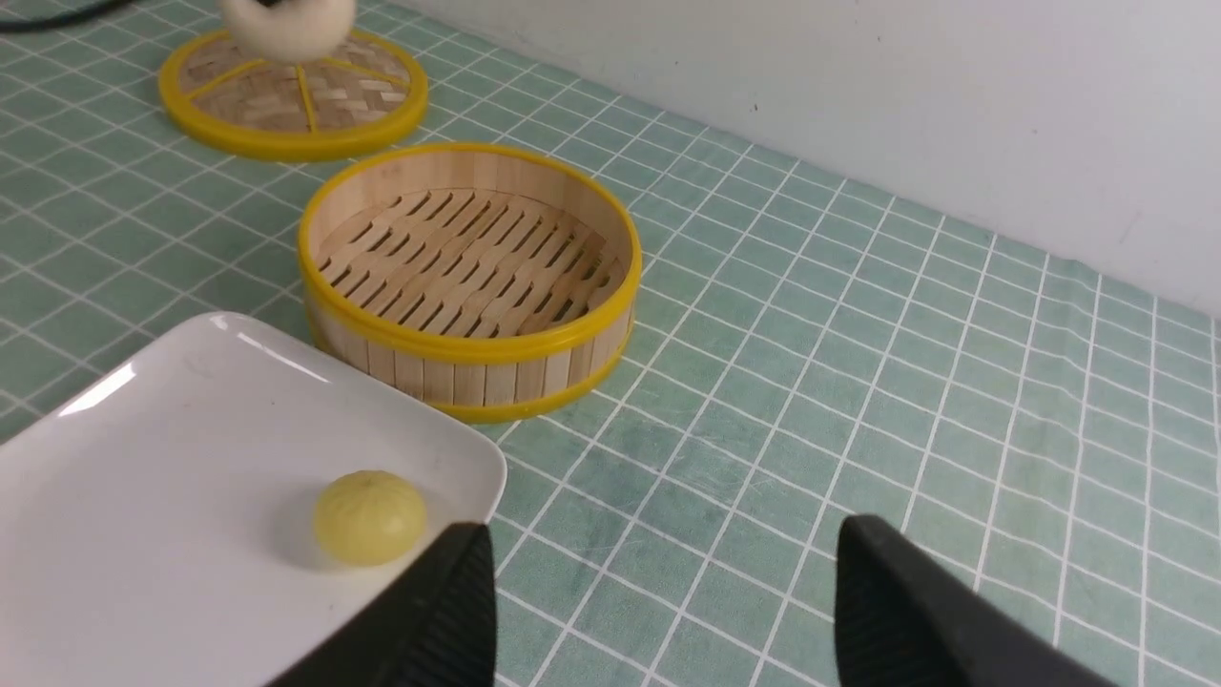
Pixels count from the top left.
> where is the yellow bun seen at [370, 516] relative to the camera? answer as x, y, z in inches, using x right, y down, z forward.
[-5.1, 3.1, 17.3]
